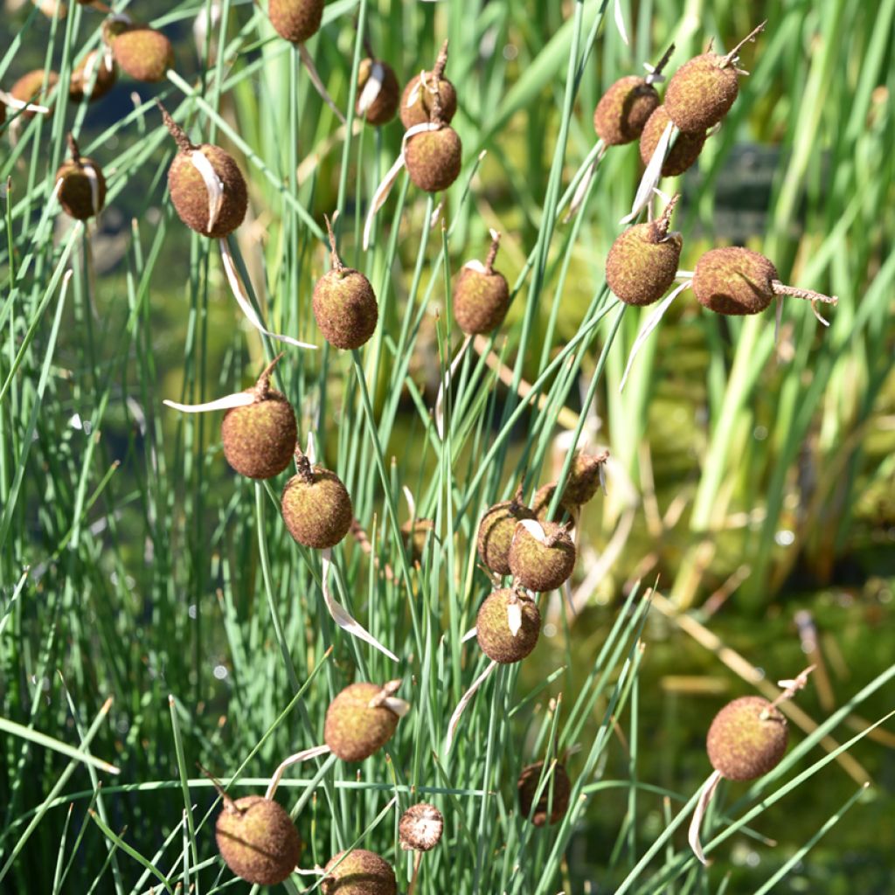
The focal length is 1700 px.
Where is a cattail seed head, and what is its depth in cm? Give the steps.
Position in the image: (260, 433)
Opposite edges: (252, 478), (277, 358)
Span in the image = √((277 - 252)² + (478 - 358)²) = 123 px
Real span ≈ 3.5 cm
Depth = focal length × real span / span in the image = 1700 × 3.5 / 123 = 48.4 cm
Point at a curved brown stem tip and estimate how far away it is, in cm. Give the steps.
Position in the image: (802, 293)
Opposite edges: (771, 286), (837, 301)
Span in the image = √((837 - 771)² + (301 - 286)²) = 68 px
Real span ≈ 2.0 cm
Depth = focal length × real span / span in the image = 1700 × 2.0 / 68 = 50.0 cm
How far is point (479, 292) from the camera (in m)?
0.60
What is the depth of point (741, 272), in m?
0.49
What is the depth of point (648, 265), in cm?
49.5
